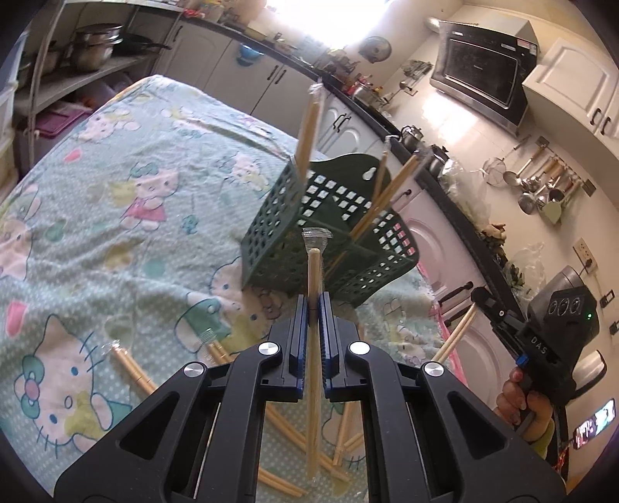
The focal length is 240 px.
Q1. Okay, the spot at 259,53 versus the spot at 153,222: which one's closer to the camera?
A1. spot at 153,222

Q2. the depth at the spot at 280,397 in mm? Leave out the unit.
A2. 66

Q3. What's the range from the camera to the spot at 232,61 in mm? Leave out the unit.
A3. 1165

Q4. how far the spot at 232,61 from the spot at 259,53
(Unit: mm) Leave out the unit.
A4. 210

Q5. Is the spot at 328,377 or the spot at 231,79 the nearer one?
A5. spot at 328,377

Q6. What depth would a depth sensor at the camera report for the spot at 323,216 in mm? Leave out the unit.
A6. 249

